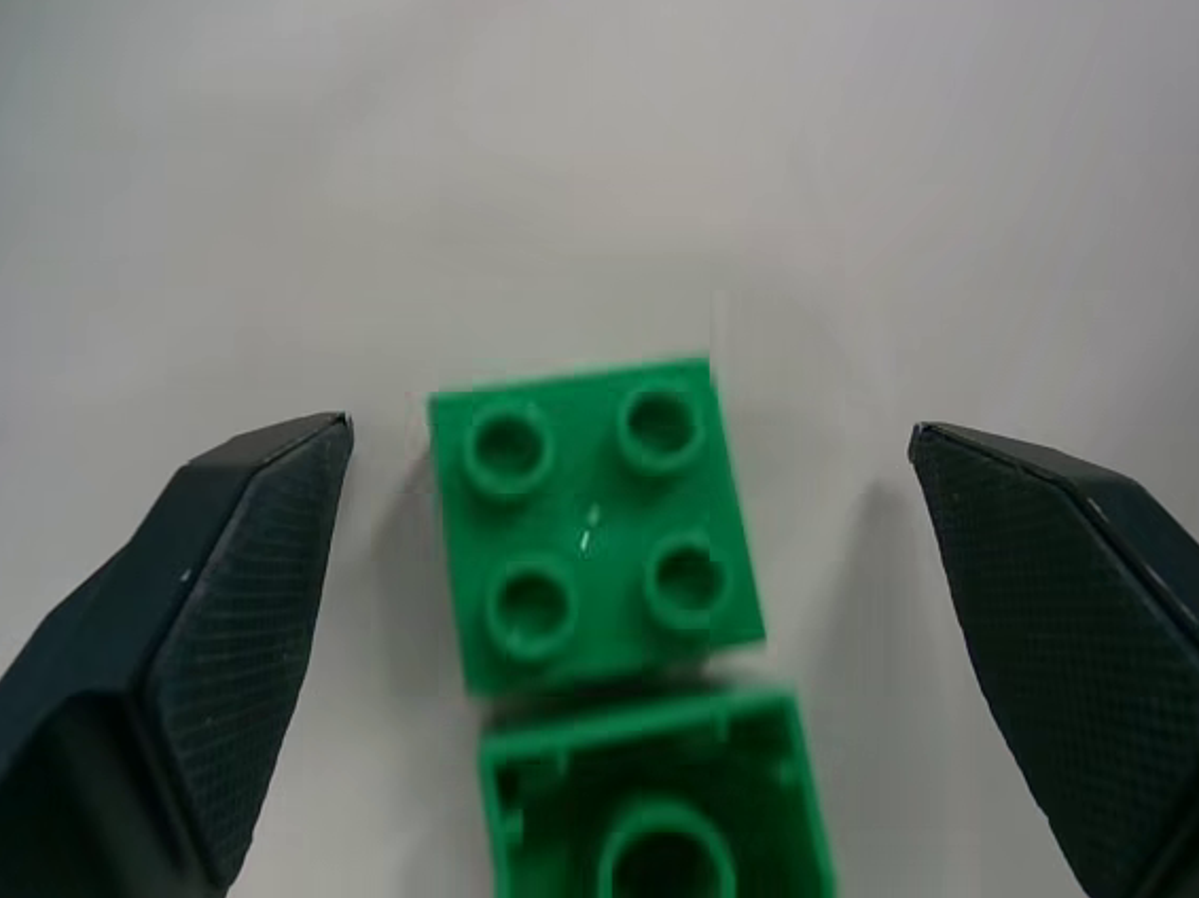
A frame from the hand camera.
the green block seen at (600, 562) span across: 3cm
